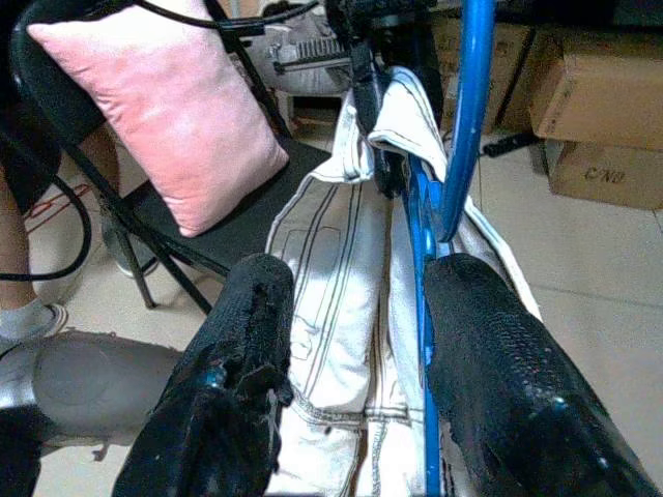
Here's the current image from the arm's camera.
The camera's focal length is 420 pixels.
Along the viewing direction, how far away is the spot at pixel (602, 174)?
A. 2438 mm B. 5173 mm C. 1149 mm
C
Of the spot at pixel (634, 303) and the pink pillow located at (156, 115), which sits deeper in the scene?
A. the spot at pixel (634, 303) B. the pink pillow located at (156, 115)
A
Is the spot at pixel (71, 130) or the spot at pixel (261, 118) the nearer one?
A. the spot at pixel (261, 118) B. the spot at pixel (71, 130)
B
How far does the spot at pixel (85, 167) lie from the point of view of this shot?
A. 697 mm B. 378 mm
A
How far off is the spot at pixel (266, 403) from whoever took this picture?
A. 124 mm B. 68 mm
B
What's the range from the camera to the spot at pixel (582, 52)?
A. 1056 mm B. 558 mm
A
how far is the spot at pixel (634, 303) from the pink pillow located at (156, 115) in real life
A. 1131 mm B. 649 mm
A
